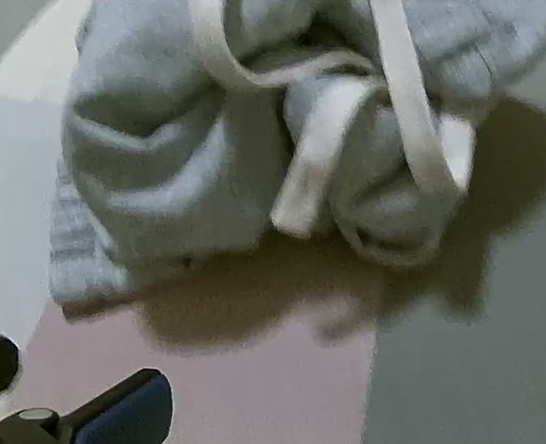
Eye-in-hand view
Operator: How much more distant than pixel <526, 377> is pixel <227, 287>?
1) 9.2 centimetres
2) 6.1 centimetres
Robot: 2
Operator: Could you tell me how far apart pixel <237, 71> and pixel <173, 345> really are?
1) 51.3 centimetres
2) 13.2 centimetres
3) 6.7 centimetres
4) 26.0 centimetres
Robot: 2
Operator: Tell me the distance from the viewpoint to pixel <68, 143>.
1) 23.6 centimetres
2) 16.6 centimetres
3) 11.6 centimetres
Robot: 1
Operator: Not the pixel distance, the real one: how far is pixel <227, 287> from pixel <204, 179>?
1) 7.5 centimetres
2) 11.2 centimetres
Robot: 1
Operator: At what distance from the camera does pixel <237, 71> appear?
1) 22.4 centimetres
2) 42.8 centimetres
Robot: 1
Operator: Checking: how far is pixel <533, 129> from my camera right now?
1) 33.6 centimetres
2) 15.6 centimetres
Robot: 1
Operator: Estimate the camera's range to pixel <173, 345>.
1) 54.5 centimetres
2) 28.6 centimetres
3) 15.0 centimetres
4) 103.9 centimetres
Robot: 2
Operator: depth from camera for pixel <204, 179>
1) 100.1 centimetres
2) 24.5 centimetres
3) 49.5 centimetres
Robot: 2
